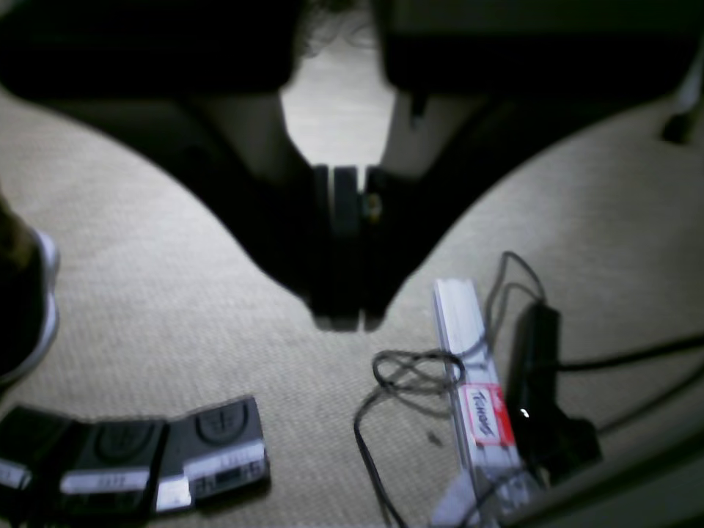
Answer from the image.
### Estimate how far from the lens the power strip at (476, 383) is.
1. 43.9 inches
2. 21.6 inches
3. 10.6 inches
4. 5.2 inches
2

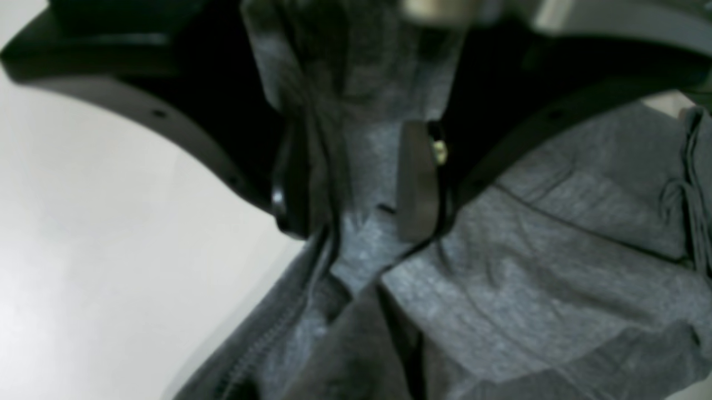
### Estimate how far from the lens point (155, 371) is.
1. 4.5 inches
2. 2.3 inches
1

